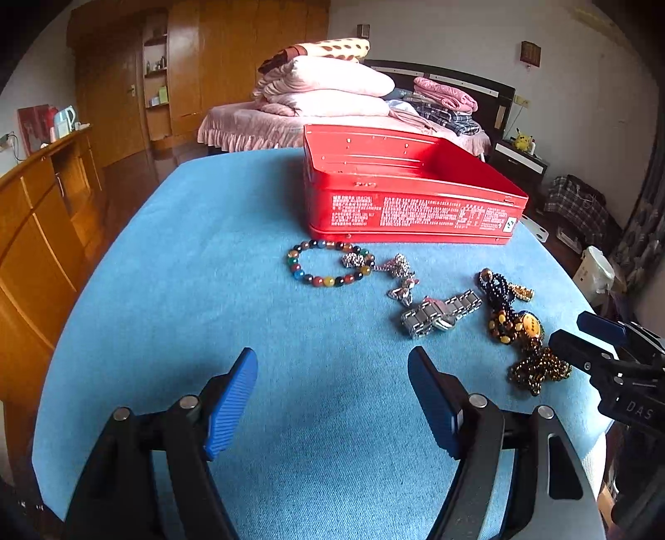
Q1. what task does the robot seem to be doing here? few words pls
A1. putting jewelry into a box

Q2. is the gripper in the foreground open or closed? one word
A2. open

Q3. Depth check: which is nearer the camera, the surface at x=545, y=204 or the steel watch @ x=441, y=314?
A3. the steel watch @ x=441, y=314

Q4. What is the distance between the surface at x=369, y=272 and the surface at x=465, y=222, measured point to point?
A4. 0.124 m

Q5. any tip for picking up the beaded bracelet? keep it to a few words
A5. pinch gently, don't snap the string

